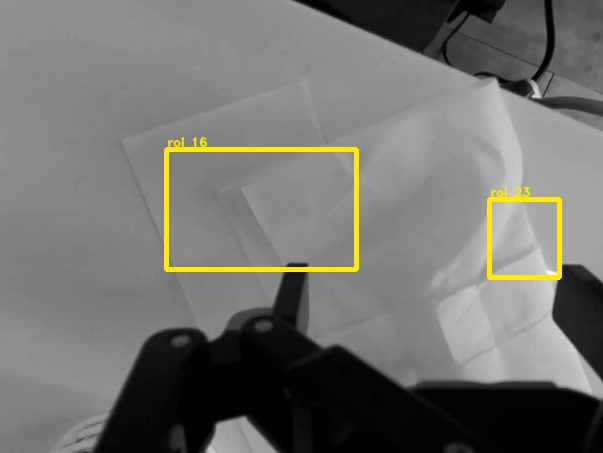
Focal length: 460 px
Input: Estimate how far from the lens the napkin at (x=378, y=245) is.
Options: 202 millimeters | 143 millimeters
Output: 202 millimeters
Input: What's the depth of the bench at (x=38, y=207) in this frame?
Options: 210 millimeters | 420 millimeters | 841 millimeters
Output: 210 millimeters
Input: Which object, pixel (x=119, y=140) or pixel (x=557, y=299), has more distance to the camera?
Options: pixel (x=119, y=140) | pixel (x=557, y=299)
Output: pixel (x=119, y=140)
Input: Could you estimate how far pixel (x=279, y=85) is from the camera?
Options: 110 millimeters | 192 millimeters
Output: 192 millimeters
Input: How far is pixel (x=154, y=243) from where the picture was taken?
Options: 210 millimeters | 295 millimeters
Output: 210 millimeters
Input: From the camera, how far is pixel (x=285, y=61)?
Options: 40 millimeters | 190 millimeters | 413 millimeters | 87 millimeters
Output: 190 millimeters
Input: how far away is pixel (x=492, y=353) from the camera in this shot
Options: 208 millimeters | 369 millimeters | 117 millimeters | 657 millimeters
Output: 208 millimeters
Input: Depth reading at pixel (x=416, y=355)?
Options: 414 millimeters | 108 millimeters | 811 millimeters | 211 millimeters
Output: 211 millimeters
